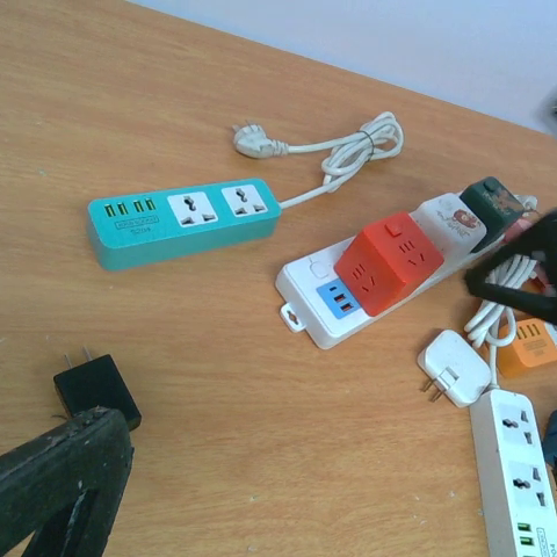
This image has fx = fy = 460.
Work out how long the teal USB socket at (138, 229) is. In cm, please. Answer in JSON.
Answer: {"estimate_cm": 16.0}
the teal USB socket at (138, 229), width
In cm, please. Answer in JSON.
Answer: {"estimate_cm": 5.7}
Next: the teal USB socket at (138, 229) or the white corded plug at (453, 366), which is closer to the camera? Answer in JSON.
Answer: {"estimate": "teal USB socket"}
